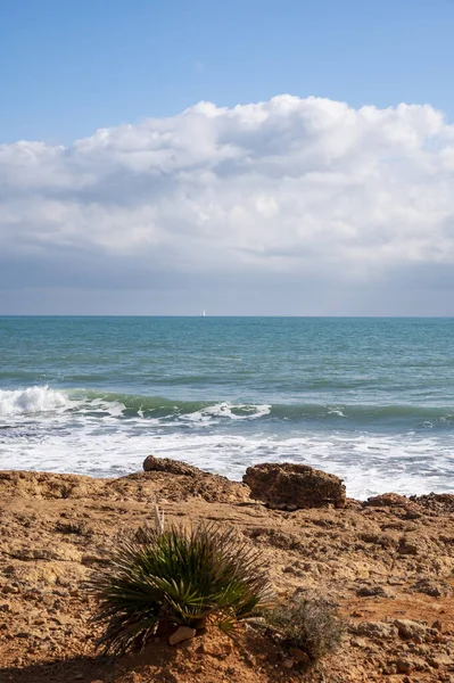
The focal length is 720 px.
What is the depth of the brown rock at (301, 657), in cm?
449.2
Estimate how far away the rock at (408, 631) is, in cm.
536.7
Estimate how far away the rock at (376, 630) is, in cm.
531.6
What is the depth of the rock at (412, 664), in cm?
487.9
